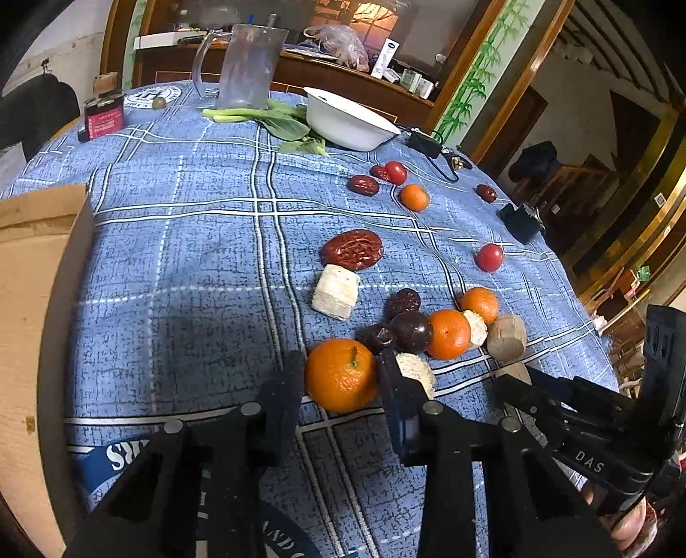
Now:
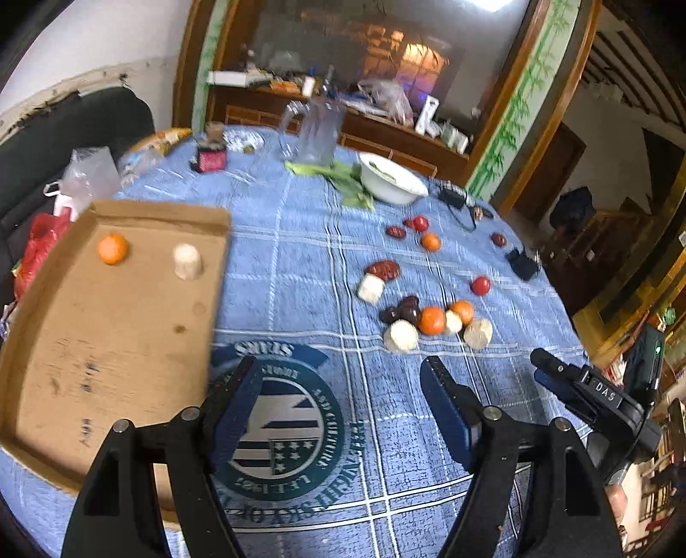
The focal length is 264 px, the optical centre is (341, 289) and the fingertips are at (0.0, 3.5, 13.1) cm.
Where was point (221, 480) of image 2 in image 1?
out of view
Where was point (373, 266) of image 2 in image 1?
[334, 244]
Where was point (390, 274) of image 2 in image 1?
[365, 255]
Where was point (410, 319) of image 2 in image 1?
[414, 340]
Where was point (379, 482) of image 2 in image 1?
out of view
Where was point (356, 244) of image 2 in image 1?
[303, 207]
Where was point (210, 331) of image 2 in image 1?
[57, 423]
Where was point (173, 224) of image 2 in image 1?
[26, 227]
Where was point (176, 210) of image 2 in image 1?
[21, 205]
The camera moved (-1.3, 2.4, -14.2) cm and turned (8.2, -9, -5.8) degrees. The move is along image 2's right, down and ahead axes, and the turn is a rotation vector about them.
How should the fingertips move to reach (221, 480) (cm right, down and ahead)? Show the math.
In image 1: out of view, so can't triangulate
Depth by eye: about 13.6 cm
Right of the camera: about -8.6 cm
Down from the camera: about 13.5 cm
Offset = (right, down, depth) - fingertips = (-8.6, 13.5, 13.6) - (0.0, 3.5, 13.1) = (-8.6, 10.0, 0.5) cm
If I closed now, would that point be between the fingertips? no
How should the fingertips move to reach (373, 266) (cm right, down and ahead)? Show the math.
In image 1: (334, 244)
Lens distortion: small
With the camera's turn undone = (334, 244) rotated by (-8.2, 9, 5.8) degrees = (378, 284)
Parallax in y = 284 - 266 = 18 px
Pixels from centre = 284 - 289 = -5 px
Depth = (focal length * move down - pixels from centre * move ahead) / parallax = (264 * 2.4 - (-5) * (-14.2)) / 18 = (633.6 - 71) / 18 = 562.6 / 18 = 31.3 cm
Right of the camera = (x - centre x) * depth / focal length = (373 - 341) * 31.3 / 264 = 3.8 cm
Down from the camera = (y - centre y) * depth / focal length = (266 - 289) * 31.3 / 264 = -2.7 cm
Offset = (right, down, depth) - fingertips = (3.8, -2.7, 31.3) - (0.0, 3.5, 13.1) = (3.8, -6.2, 18.2) cm
If I closed now, would that point be between the fingertips? no
